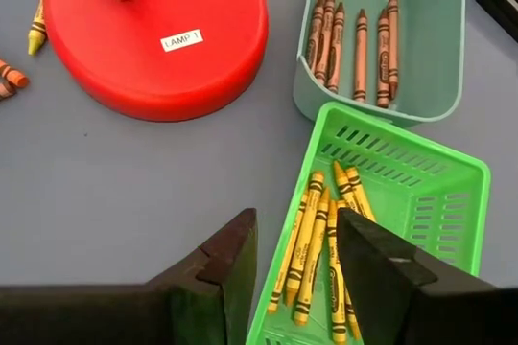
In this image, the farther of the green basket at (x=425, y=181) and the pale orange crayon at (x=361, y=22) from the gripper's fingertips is the pale orange crayon.
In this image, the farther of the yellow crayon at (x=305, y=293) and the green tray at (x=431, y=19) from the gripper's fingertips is the green tray.
